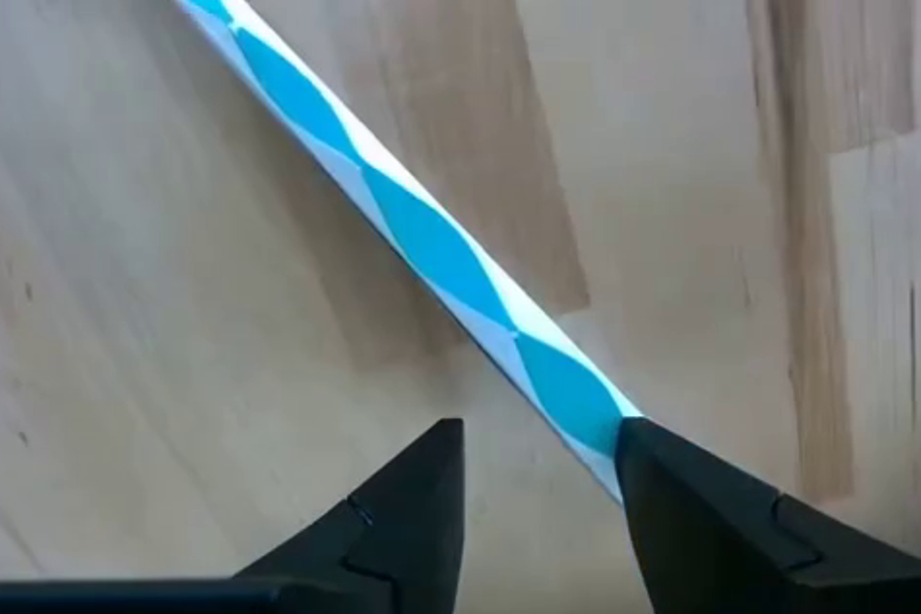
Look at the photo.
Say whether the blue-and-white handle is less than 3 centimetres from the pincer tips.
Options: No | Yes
No
